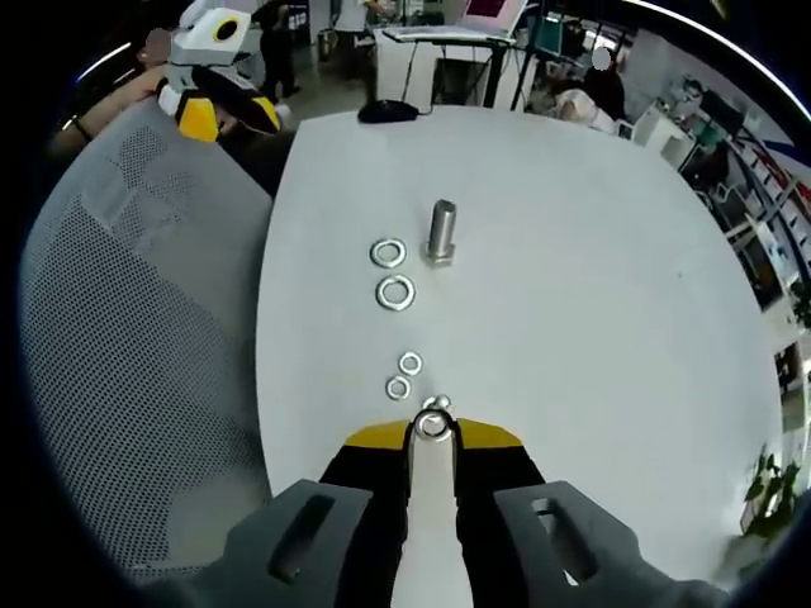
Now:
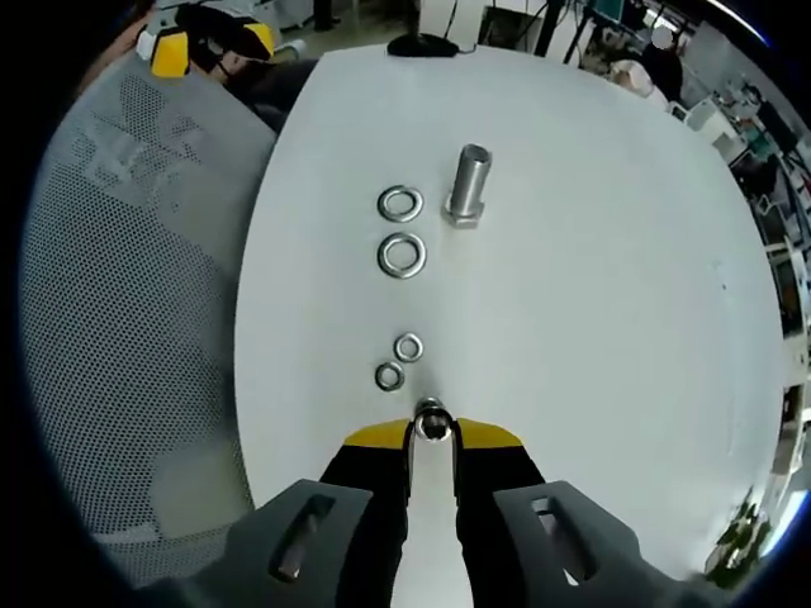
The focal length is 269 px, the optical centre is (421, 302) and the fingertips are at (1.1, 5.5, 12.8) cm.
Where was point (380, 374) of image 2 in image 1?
[389, 387]
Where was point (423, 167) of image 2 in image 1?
[403, 221]
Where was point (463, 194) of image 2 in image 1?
[437, 239]
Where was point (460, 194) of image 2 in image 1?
[435, 239]
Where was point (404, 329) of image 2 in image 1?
[405, 350]
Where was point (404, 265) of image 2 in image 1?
[398, 300]
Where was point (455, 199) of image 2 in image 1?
[432, 244]
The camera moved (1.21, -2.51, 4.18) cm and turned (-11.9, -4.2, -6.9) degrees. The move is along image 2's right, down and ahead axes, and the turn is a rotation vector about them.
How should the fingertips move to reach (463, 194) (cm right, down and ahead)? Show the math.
Match in image 1: (437, 239)
Lens distortion: too large to triangulate
Depth by eye ≈ 17.0 cm
Right of the camera ≈ 2.8 cm
Down from the camera ≈ -7.3 cm
Offset = (right, down, depth) − fingertips = (2.8, -7.3, 17.0) − (1.1, 5.5, 12.8) = (1.7, -12.8, 4.2) cm
If I closed now, would that point be between the fingertips? no
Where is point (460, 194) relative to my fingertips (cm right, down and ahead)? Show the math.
Match in image 1: (435, 239)
Lens distortion: too large to triangulate
Depth by eye ≈ 17.2 cm
Right of the camera ≈ 2.7 cm
Down from the camera ≈ -7.4 cm
Offset = (right, down, depth) − fingertips = (2.7, -7.4, 17.2) − (1.1, 5.5, 12.8) = (1.6, -12.9, 4.4) cm
If I closed now, would that point be between the fingertips? no
